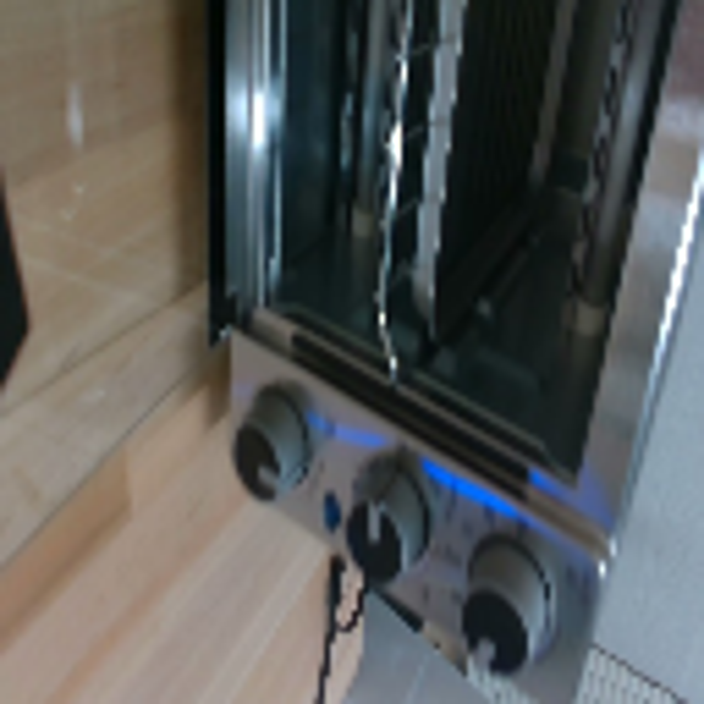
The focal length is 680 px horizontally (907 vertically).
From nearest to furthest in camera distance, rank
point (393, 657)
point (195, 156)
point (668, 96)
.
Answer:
point (668, 96) → point (195, 156) → point (393, 657)

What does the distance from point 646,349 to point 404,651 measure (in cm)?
64.0

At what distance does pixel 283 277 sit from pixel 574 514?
6.70 inches

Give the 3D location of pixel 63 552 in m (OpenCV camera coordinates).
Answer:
(-0.130, 0.068, 0.309)

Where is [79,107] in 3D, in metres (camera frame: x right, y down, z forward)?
(-0.102, -0.068, 0.256)

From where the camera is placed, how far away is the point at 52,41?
0.785 ft

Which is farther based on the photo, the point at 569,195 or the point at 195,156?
the point at 569,195

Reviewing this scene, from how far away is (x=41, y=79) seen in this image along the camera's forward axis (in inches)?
9.42

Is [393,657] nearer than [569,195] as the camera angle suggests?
No

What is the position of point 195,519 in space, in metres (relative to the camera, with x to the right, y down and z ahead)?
(-0.092, 0.074, 0.399)

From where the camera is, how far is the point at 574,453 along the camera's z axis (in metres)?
0.292

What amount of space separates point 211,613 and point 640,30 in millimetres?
348

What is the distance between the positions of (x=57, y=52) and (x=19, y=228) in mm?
49

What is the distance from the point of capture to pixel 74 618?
32.5 centimetres

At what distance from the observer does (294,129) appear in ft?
1.147

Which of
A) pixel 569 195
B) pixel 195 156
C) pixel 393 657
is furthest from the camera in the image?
pixel 393 657

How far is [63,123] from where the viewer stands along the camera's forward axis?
0.252 meters

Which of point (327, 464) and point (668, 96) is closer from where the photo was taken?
point (668, 96)

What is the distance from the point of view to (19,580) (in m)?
0.289

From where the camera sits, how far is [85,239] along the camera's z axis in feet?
0.894

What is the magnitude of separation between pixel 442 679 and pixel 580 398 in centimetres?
56.7

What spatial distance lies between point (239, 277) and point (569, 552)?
0.588 ft

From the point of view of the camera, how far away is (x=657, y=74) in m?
0.310
